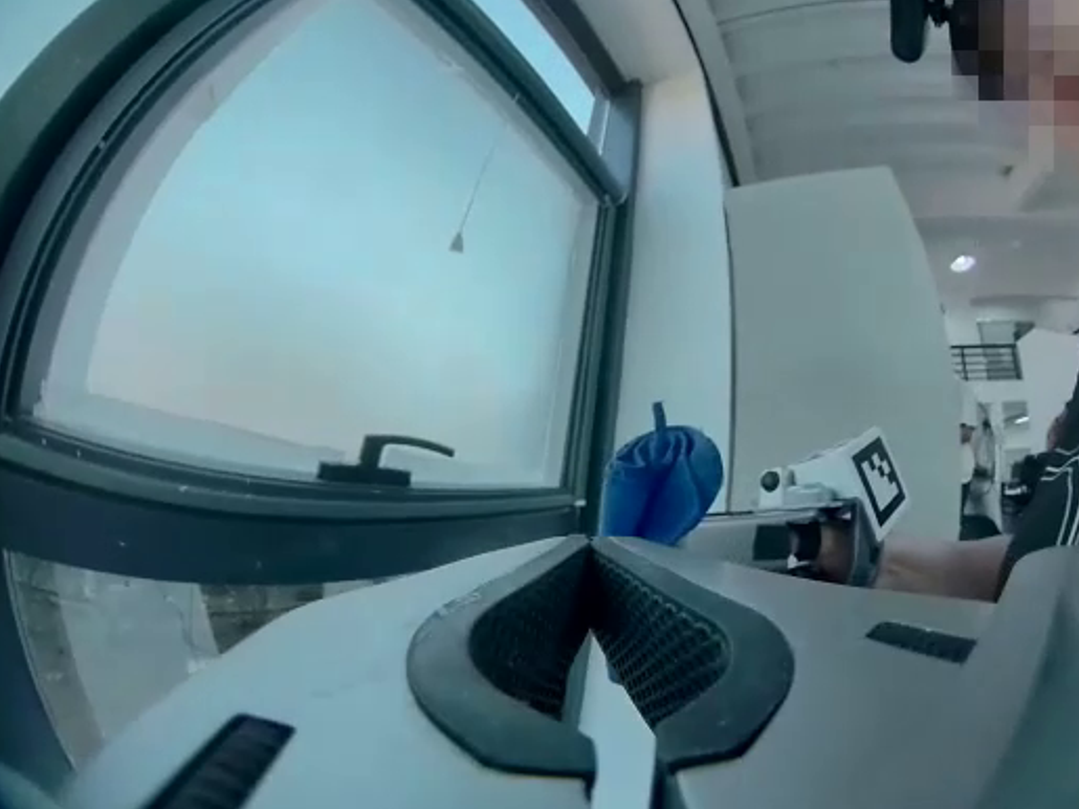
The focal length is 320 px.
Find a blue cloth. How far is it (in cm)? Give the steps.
Location: (663, 478)
Opposite edges: (613, 458), (703, 516)
Apparent size = sqrt((703 - 613)^2 + (516 - 458)^2) = 107 px
True size: about 5.2 cm
Depth = focal length * true size / apparent size = 320 * 5.2 / 107 = 15.6 cm
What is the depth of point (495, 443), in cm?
53.7
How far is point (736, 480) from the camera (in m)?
0.546
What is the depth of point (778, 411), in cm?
53.6
